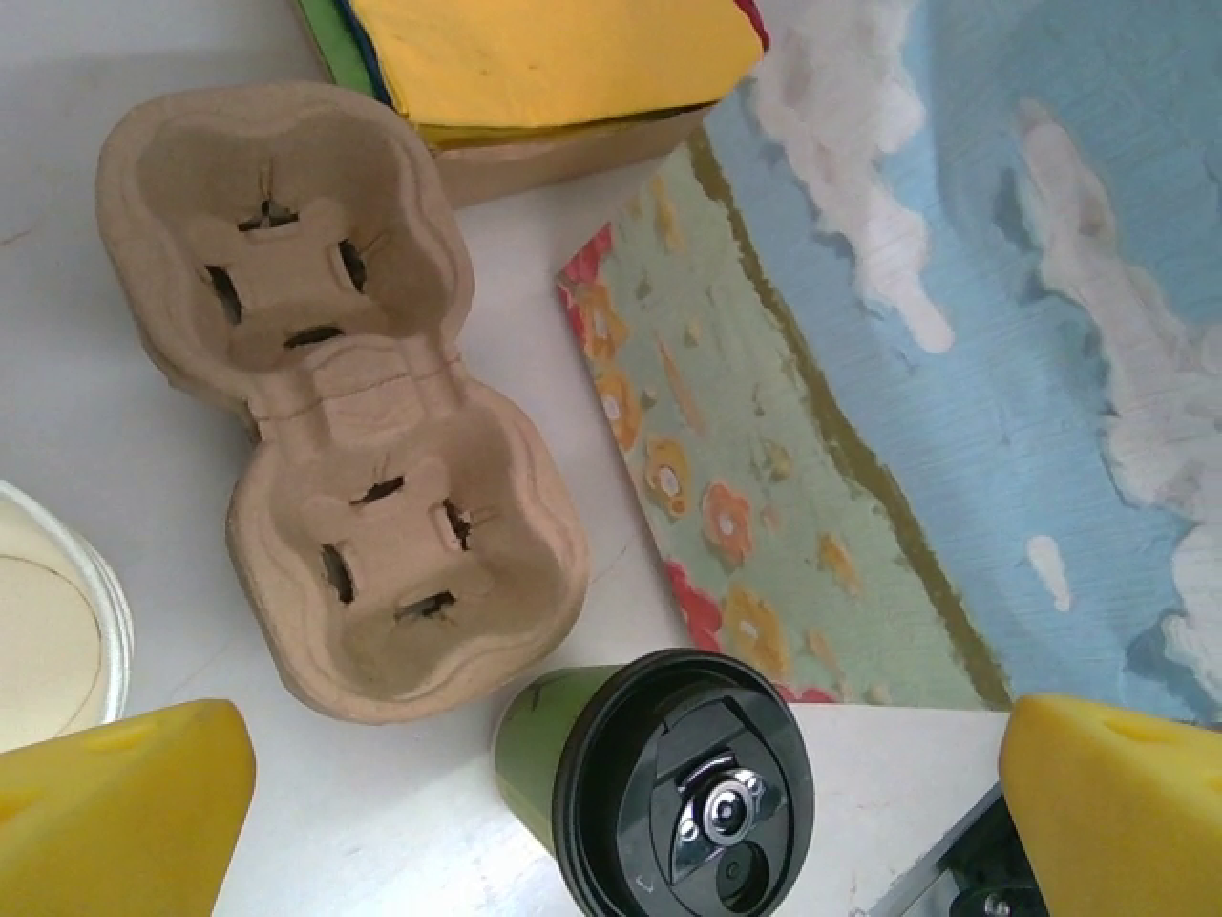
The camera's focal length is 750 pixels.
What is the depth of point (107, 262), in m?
0.275
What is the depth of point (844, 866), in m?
0.383
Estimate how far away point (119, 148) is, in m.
0.222
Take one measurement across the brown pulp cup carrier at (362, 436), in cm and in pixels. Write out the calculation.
Actual size ≈ 21.0 cm
Edges: (221, 90), (469, 697)
Apparent size = √((469 - 221)² + (697 - 90)²) = 656 px
